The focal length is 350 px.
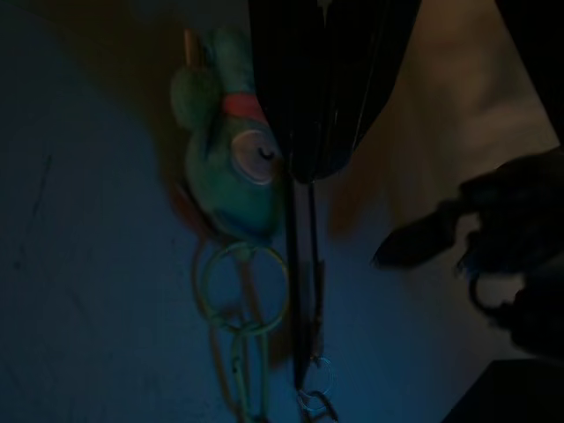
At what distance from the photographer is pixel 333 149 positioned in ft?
0.28

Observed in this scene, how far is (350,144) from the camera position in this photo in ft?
0.27

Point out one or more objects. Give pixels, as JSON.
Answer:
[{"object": "plush", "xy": [231, 167]}]

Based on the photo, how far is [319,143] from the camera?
8.3 cm
